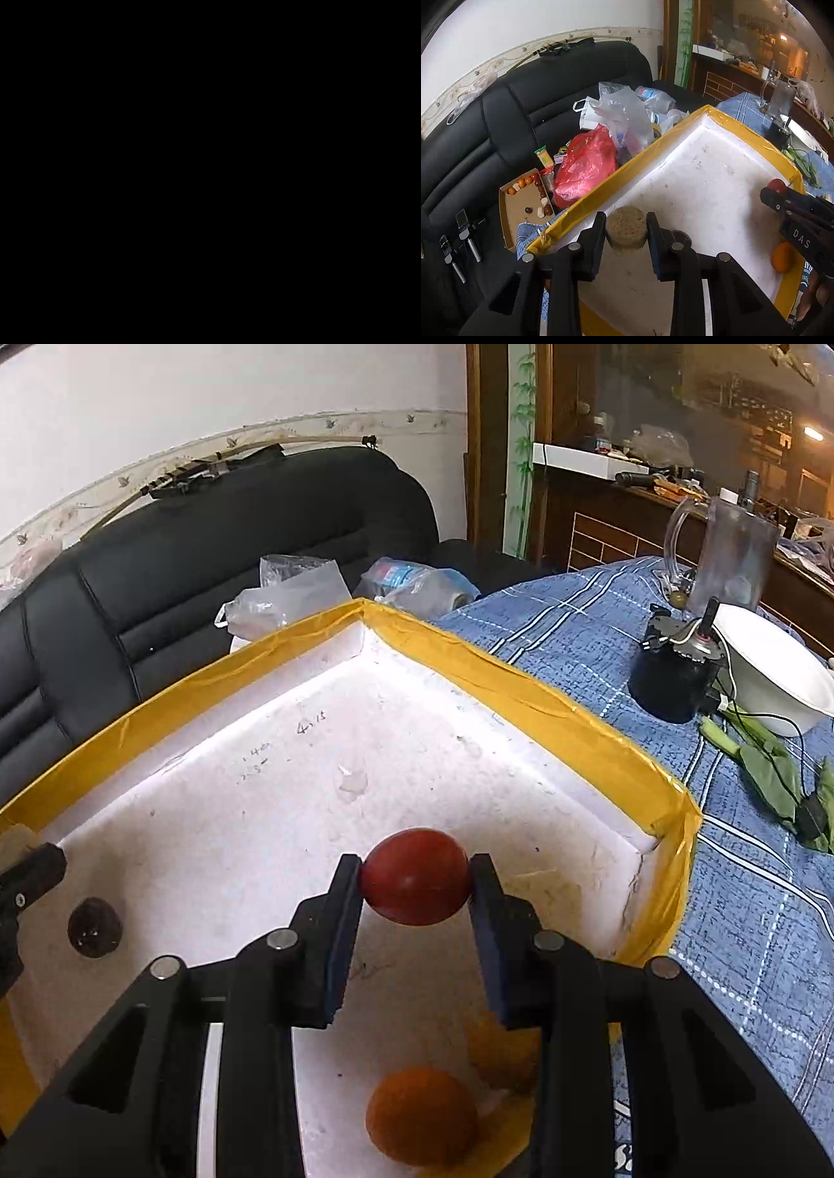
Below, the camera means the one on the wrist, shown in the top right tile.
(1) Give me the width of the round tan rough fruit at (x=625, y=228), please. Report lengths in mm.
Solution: That'd be about 26 millimetres.
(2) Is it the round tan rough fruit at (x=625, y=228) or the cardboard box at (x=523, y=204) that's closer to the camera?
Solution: I'd say the round tan rough fruit.
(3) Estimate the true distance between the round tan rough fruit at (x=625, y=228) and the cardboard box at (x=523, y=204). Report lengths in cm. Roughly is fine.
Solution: It comes to 55 centimetres.
